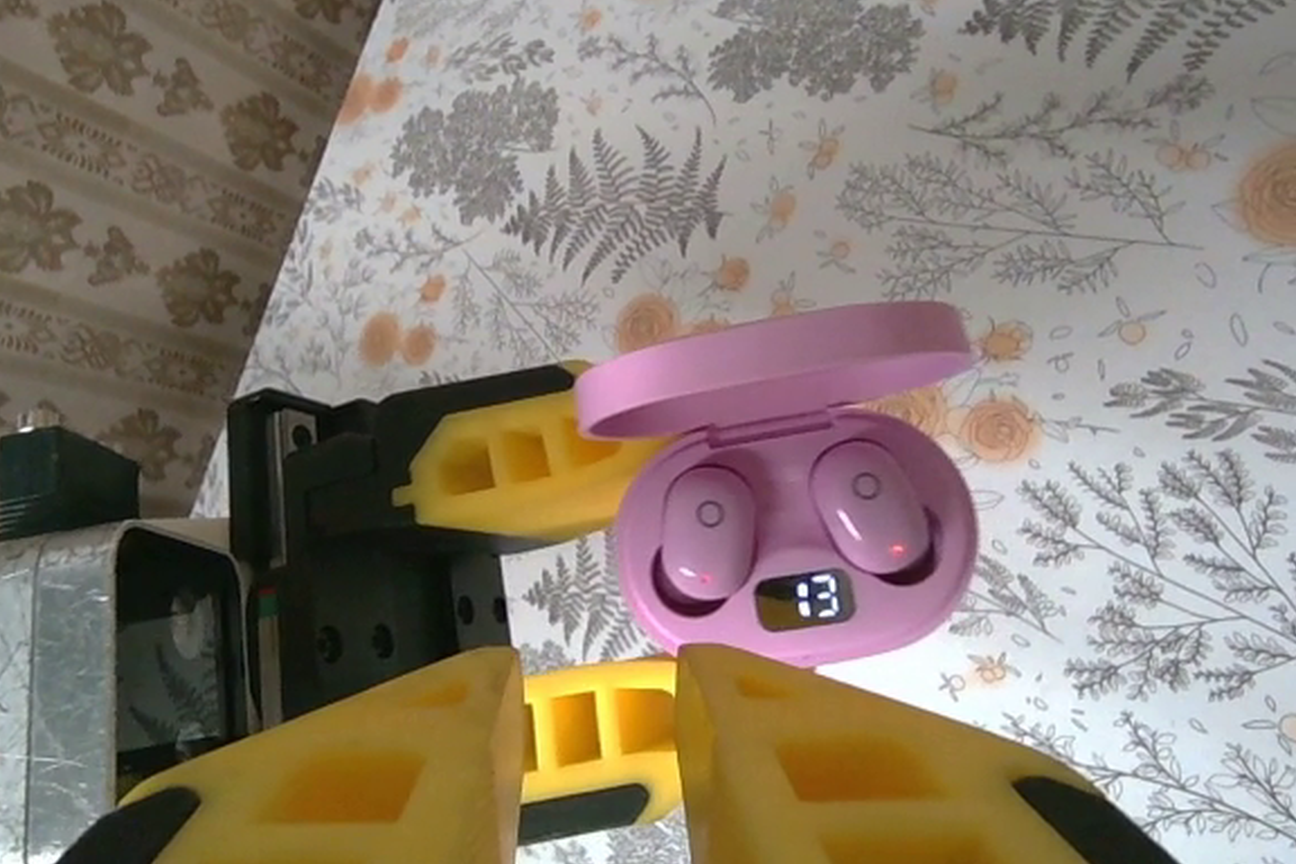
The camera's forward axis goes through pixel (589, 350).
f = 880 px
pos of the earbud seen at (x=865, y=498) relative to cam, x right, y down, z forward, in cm 4.3, 2.3, 13.7
